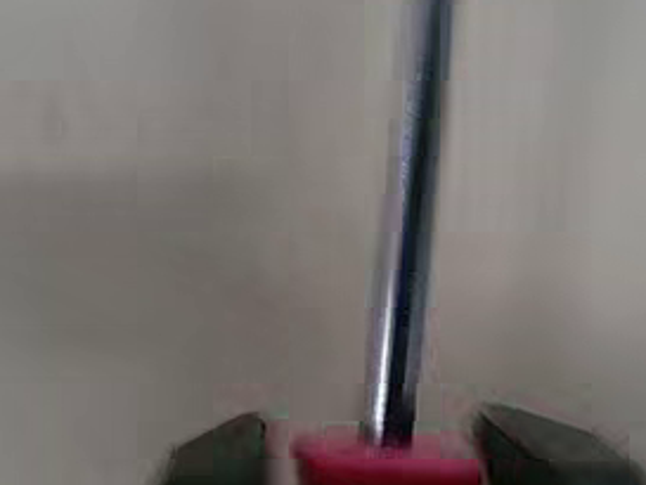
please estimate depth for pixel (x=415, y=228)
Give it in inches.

4.0 inches

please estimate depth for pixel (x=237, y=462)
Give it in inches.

3.2 inches

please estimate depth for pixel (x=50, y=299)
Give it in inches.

4.3 inches

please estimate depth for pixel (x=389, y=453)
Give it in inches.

3.6 inches

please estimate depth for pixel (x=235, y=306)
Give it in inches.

4.5 inches

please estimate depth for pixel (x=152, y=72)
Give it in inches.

4.6 inches

